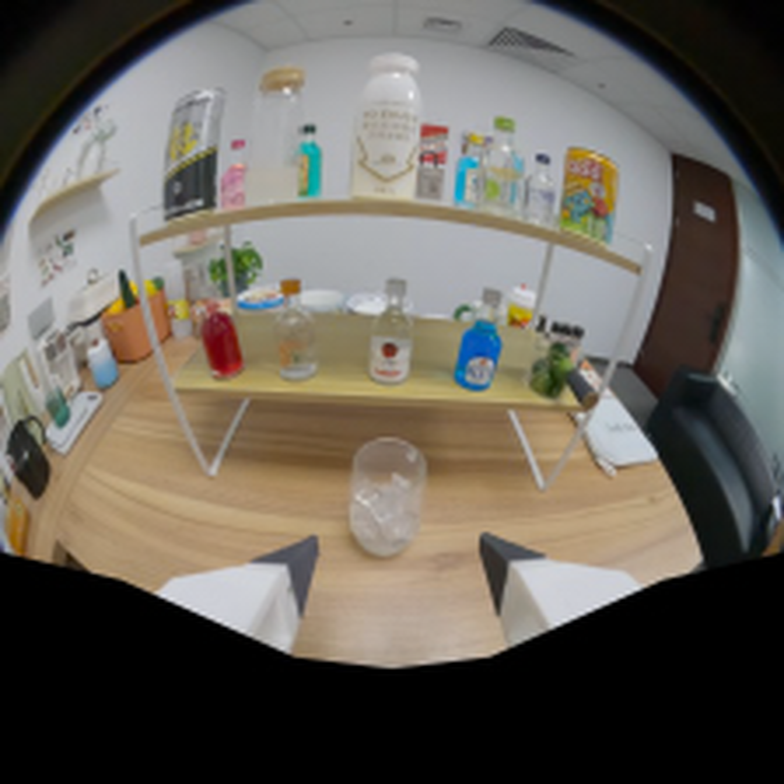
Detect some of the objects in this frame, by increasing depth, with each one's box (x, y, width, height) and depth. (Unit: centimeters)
- yellow snack canister: [560, 147, 60, 98]; 16.5 cm
- clear liquor bottle: [480, 116, 45, 101]; 18.3 cm
- clear glass with ice: [350, 438, 77, 118]; 23.3 cm
- small pink bottle: [220, 140, 25, 70]; 25.2 cm
- small teal bottle: [298, 122, 24, 74]; 25.5 cm
- small teal bottle: [455, 133, 28, 77]; 25.7 cm
- clear liquor bottle: [273, 280, 45, 102]; 26.0 cm
- clear liquor bottle: [525, 154, 31, 74]; 26.2 cm
- red liquid bottle: [203, 301, 42, 77]; 26.3 cm
- clear liquor bottle: [368, 280, 45, 105]; 26.3 cm
- small teal bottle: [455, 287, 49, 105]; 27.2 cm
- clear liquor bottle: [522, 315, 28, 70]; 29.2 cm
- two-tier shelf rack: [130, 200, 521, 290]; 30.4 cm

